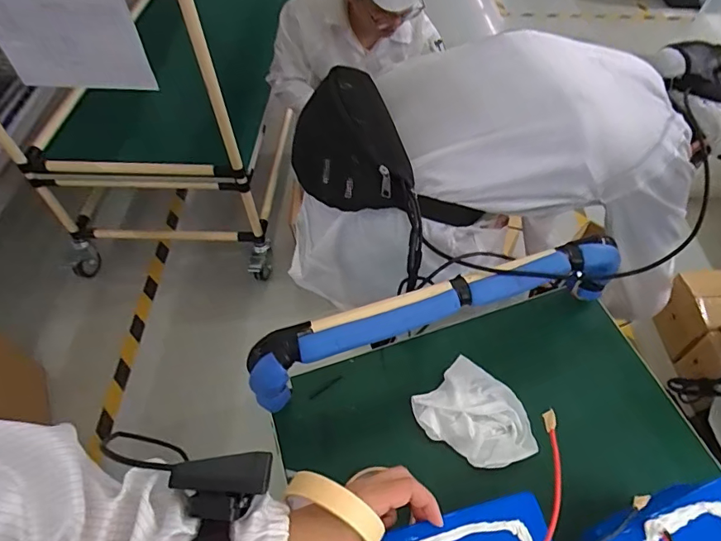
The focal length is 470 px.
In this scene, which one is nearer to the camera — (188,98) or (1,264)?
(188,98)

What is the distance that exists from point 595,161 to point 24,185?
4.613ft

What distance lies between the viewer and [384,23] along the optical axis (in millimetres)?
1281

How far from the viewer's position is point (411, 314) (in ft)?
1.77

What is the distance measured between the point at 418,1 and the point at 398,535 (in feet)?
4.42

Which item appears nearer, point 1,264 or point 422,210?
point 422,210

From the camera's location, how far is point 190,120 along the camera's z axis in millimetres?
1200

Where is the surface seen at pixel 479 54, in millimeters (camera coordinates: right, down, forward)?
(171, -310, 665)

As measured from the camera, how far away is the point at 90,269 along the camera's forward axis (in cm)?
158.2

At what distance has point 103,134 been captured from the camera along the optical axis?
3.914 feet

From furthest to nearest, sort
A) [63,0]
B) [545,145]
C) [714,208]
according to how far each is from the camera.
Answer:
[714,208]
[63,0]
[545,145]

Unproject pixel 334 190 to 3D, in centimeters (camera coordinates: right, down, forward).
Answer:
(-3.3, -10.7, 64.3)

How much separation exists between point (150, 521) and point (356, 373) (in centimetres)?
32.1

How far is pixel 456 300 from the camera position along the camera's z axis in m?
0.54

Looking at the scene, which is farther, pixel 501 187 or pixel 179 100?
pixel 179 100

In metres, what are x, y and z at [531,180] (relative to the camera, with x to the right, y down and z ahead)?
(0.231, -0.121, 0.617)

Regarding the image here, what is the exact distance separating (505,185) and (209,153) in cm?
87.9

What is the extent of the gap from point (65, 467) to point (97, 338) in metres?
1.30

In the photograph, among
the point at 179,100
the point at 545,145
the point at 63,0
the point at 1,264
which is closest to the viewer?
the point at 545,145

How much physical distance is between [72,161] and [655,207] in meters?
1.31

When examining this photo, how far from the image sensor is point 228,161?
4.161 feet

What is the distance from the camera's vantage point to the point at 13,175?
1.33 m

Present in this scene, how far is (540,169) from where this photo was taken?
0.61m
